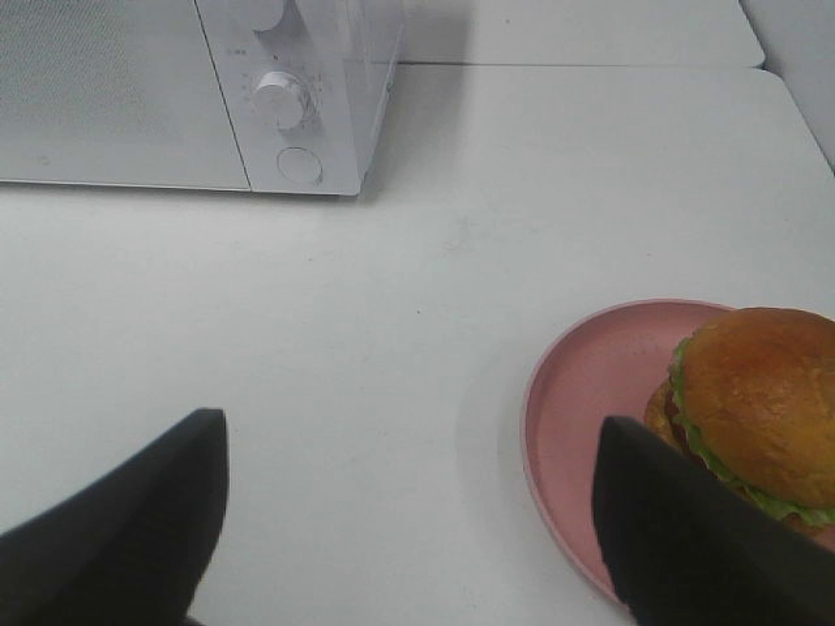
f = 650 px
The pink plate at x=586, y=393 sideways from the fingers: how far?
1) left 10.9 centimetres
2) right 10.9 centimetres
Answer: 2)
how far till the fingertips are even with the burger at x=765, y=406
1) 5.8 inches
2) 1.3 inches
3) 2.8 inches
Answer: 1)
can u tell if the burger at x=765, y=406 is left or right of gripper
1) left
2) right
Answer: 2)
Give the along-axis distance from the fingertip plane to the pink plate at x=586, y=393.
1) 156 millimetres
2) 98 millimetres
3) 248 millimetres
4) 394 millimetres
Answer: 3)
